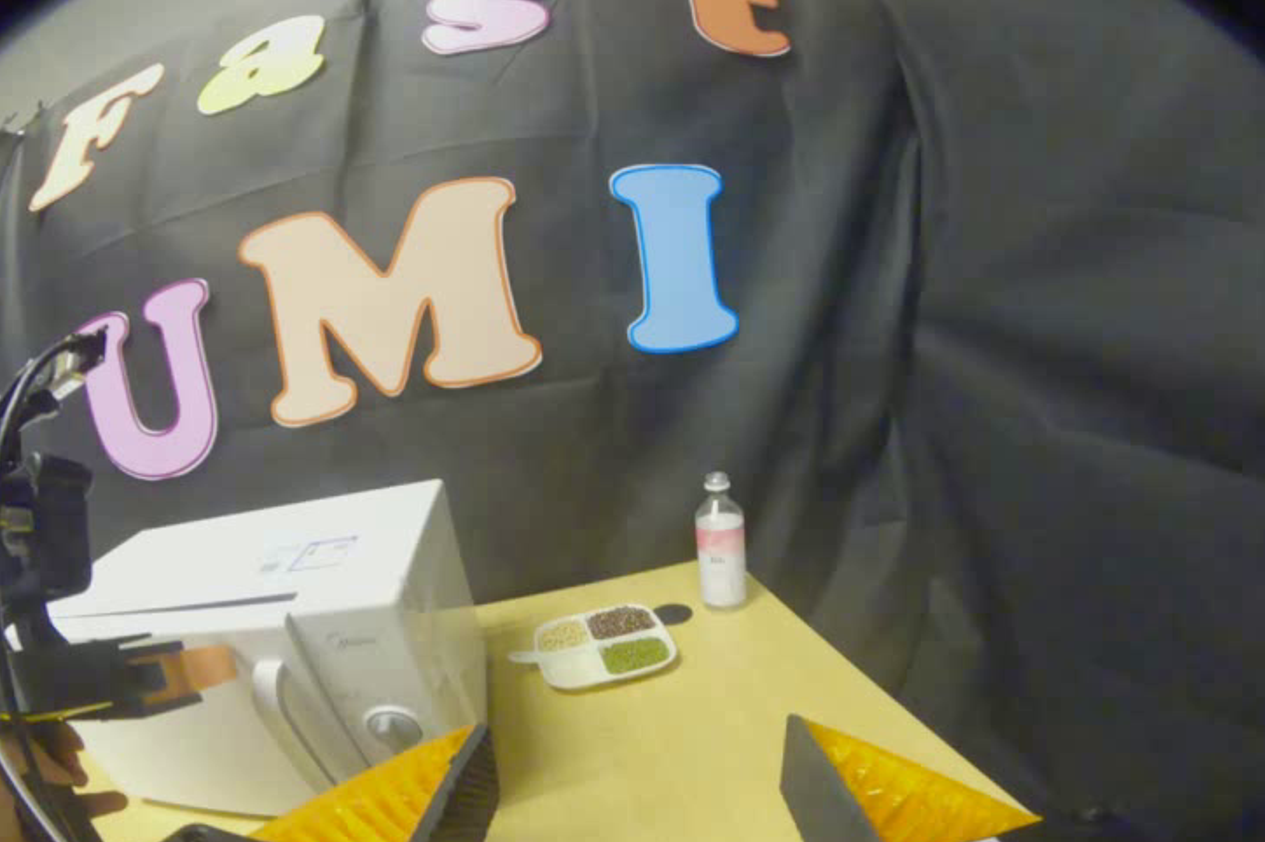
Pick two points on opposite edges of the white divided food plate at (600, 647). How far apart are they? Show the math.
Actual size ~ 16.5 cm
Opposite edges: (531, 661), (666, 632)
Size in pixels = sqrt((666 - 531)**2 + (661 - 632)**2) = 138 px
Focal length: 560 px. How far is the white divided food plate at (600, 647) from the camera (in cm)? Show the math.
Depth = focal length * actual size / size in pixels = 560 * 16.5 / 138 = 67.0 cm
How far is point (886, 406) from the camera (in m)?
0.83
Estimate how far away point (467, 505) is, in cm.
72.9
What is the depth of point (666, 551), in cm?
82.2
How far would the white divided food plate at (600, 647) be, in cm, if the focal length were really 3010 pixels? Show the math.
Depth = focal length * actual size / size in pixels = 3010 * 16.5 / 138 = 359.9 cm
